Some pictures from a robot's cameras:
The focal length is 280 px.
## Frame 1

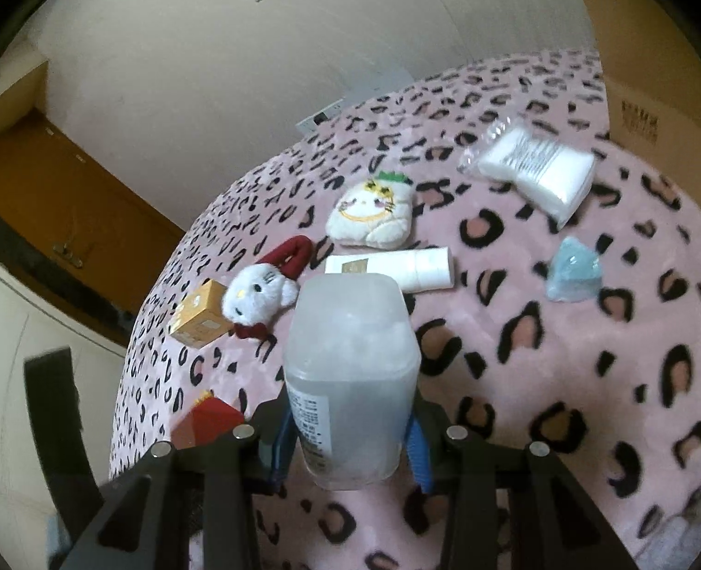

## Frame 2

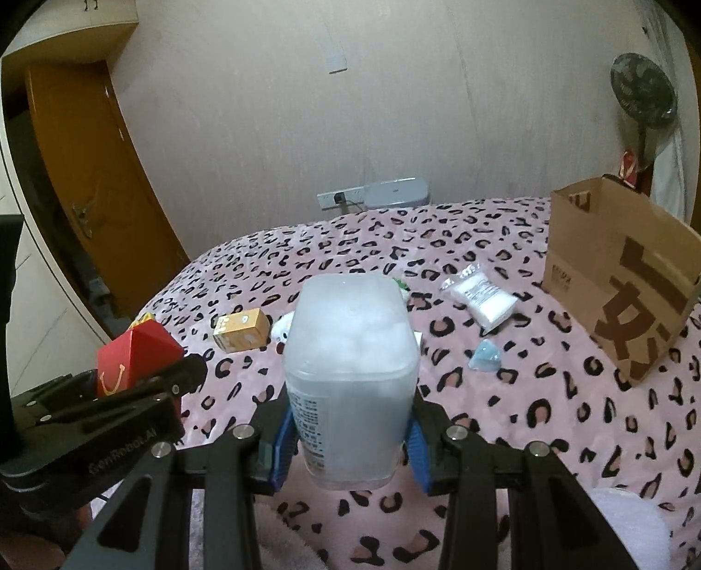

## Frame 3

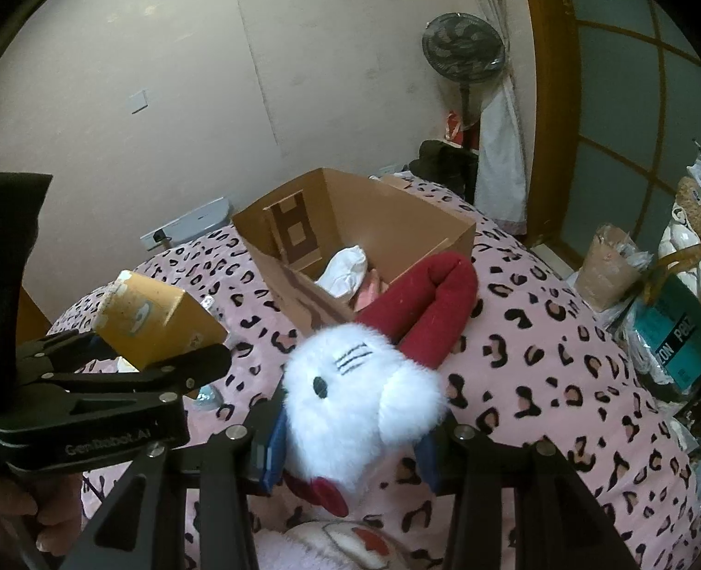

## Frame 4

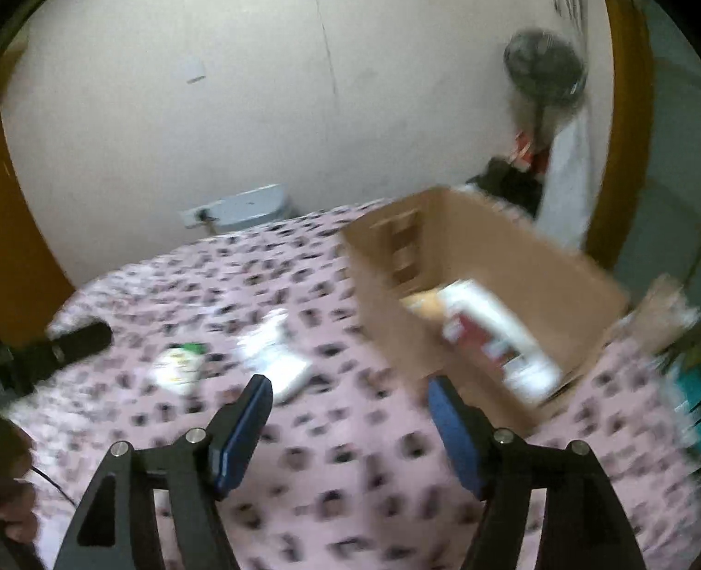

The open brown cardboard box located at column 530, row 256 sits 24 centimeters from the camera.
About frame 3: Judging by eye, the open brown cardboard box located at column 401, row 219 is 30 centimeters from the camera.
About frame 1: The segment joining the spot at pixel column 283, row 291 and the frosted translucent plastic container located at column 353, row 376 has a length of 19 centimeters.
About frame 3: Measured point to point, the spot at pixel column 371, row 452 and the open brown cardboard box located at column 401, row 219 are 27 centimeters apart.
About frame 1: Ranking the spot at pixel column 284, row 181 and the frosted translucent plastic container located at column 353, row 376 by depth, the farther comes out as the spot at pixel column 284, row 181.
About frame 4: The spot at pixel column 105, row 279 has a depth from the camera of 64 centimeters.
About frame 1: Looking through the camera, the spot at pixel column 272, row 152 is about 127 centimeters away.
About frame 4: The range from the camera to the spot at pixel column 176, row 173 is 106 centimeters.
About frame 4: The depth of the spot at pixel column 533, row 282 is 24 centimeters.
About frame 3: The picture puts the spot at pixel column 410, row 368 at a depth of 8 centimeters.
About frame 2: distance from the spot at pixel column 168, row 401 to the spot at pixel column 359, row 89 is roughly 134 centimeters
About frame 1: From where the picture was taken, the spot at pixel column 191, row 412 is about 14 centimeters away.
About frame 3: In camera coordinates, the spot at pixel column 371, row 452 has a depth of 7 centimeters.
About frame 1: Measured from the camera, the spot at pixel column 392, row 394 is 8 centimeters away.
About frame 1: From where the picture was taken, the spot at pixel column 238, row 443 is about 7 centimeters away.
